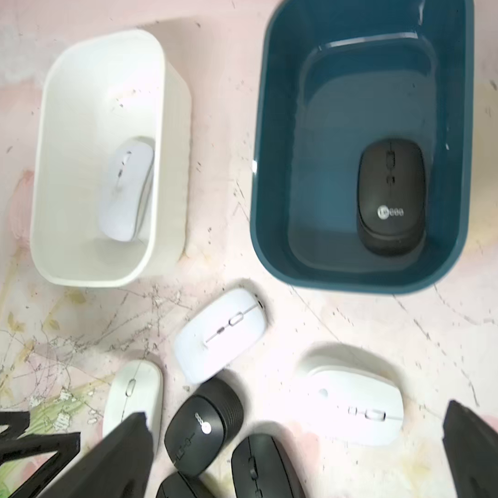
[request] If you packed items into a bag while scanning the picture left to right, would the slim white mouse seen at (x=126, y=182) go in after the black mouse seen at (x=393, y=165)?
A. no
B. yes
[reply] A
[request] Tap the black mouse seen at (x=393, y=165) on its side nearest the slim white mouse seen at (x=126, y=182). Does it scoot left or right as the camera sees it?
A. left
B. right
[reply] B
